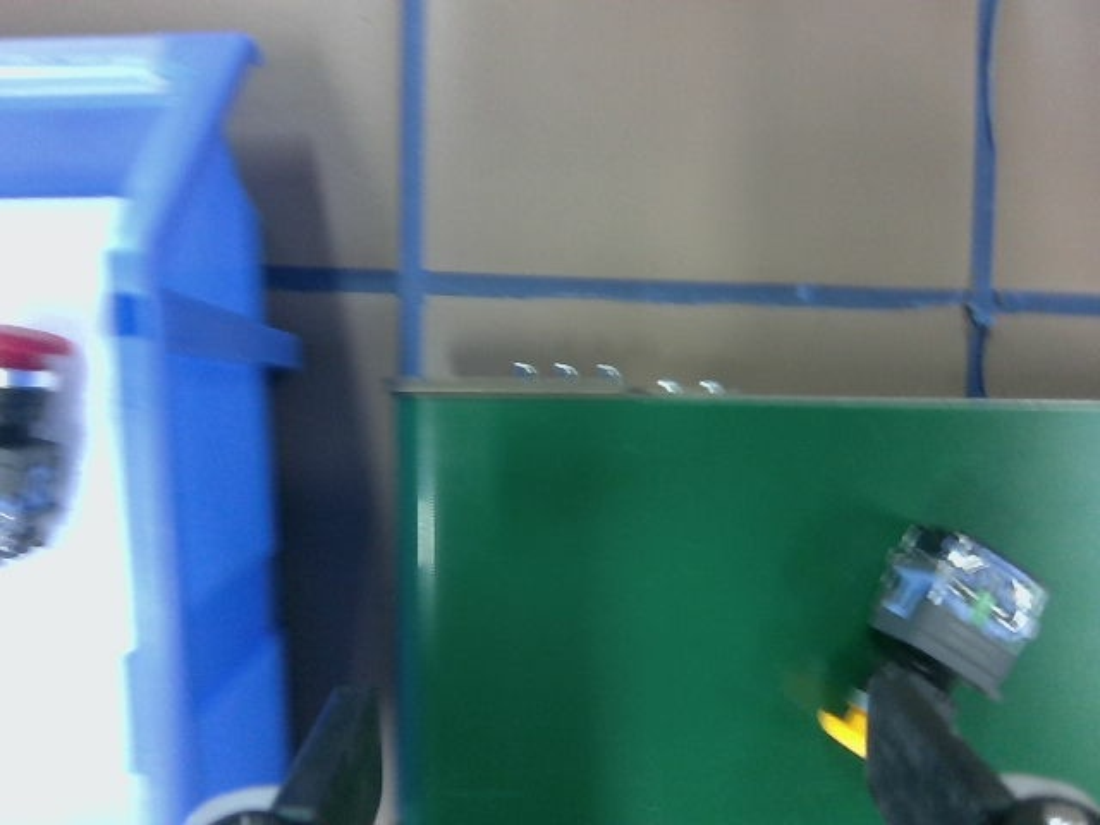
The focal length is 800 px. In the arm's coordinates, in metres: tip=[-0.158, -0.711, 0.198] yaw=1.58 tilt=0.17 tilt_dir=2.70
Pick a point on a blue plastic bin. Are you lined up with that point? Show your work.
Blue plastic bin: pixel (105, 116)
Spot straight below the gripper: (567, 592)
Error right in the image: about -0.147 m
Error up in the image: about 0.160 m
Image right, in the arm's axes = (cos(yaw), sin(yaw)) = (cos(1.58), sin(1.58)) = (-0.009, 1.000)
Image up, in the arm's axes = (-sin(yaw), cos(yaw)) = (-1.000, -0.009)
Move = error right * image right + error up * image up = -0.147 * (-0.009, 1.000) + 0.160 * (-1.000, -0.009) = (-0.159, -0.148) m
New position = tip + move = (-0.158, -0.711) + (-0.159, -0.148) = (-0.317, -0.859) m
Distance to move = sqrt((-0.159)^2 + (-0.148)^2) = 0.217 m
Lined up (within 0.02 m)? 0.217 >= 0.02, so no
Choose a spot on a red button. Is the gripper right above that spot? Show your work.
Red button: pixel (24, 348)
Spot straight below the gripper: (567, 592)
Error right in the image: about -0.195 m
Error up in the image: about 0.092 m
Image right, in the arm's axes = (cos(yaw), sin(yaw)) = (cos(1.58), sin(1.58)) = (-0.009, 1.000)
Image up, in the arm's axes = (-sin(yaw), cos(yaw)) = (-1.000, -0.009)
Move = error right * image right + error up * image up = -0.195 * (-0.009, 1.000) + 0.092 * (-1.000, -0.009) = (-0.090, -0.196) m
New position = tip + move = (-0.158, -0.711) + (-0.090, -0.196) = (-0.248, -0.907) m
Distance to move = sqrt((-0.090)^2 + (-0.196)^2) = 0.216 m
Lined up (within 0.02 m)? 0.216 >= 0.02, so no
